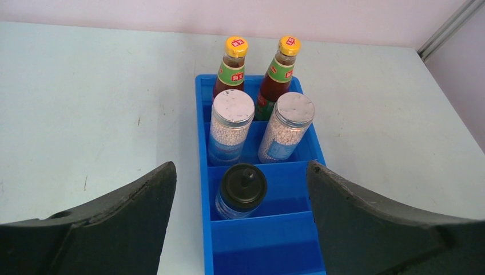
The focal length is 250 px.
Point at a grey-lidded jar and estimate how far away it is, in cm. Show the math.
Position in the image: (293, 111)
Edges: (268, 123), (302, 136)
Apparent size = sqrt((302 - 268)^2 + (136 - 123)^2) = 36 px
Actual size: about 5.5 cm
Depth = focal length * actual size / apparent size = 250 * 5.5 / 36 = 38.2 cm
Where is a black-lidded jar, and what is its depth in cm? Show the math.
Position in the image: (243, 188)
Edges: (220, 186), (262, 200)
Apparent size = sqrt((262 - 220)^2 + (200 - 186)^2) = 44 px
Actual size: about 5.7 cm
Depth = focal length * actual size / apparent size = 250 * 5.7 / 44 = 32.4 cm
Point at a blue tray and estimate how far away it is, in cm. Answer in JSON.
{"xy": [265, 243], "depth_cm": 39.5}
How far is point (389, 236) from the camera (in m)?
0.065
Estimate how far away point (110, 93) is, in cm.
49.4
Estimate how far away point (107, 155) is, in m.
0.429
